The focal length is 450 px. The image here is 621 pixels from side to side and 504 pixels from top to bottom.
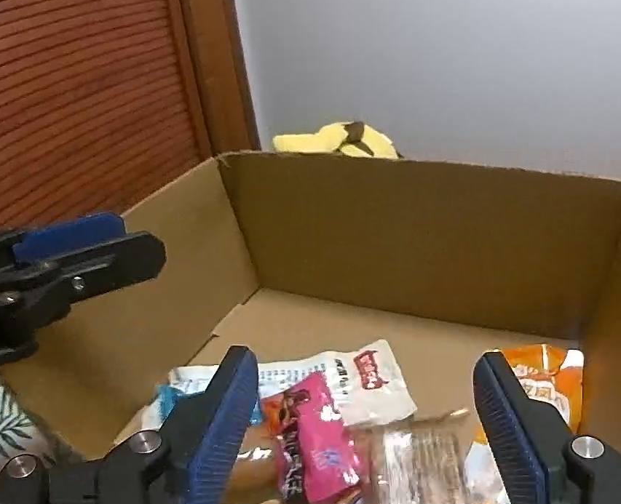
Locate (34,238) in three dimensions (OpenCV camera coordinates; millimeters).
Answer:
(-138, -6, 192)

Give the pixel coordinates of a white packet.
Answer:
(370, 377)

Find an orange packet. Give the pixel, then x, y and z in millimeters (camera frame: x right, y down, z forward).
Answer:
[545,377], at (140, 78, 236)

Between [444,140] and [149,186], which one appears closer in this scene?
[149,186]

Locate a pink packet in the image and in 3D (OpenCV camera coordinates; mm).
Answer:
(316, 439), at (1, 99, 222)

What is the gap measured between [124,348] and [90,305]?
4.0cm

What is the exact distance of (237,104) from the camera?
2069 mm

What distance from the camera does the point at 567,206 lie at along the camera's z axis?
0.763ft

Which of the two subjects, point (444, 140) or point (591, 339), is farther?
point (444, 140)

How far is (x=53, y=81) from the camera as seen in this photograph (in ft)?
2.483

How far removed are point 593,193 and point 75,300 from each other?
0.873 ft

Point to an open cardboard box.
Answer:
[429,232]

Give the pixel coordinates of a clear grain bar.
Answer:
(421, 494)

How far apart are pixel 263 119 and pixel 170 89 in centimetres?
126.5

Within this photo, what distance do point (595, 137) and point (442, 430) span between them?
6.114 ft

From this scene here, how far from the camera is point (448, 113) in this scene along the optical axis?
1.835m

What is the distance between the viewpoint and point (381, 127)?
201.8cm

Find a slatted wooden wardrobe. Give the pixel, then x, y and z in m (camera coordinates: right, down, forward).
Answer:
(14,14), at (-0.590, -0.444, 0.633)

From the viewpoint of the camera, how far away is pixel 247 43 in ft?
6.806

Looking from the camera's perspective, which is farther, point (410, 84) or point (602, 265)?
point (410, 84)

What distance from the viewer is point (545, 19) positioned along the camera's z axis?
1415 mm

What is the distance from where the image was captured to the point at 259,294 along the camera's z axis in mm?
393

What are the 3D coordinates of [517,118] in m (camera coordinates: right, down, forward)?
(0.869, -0.573, 1.698)
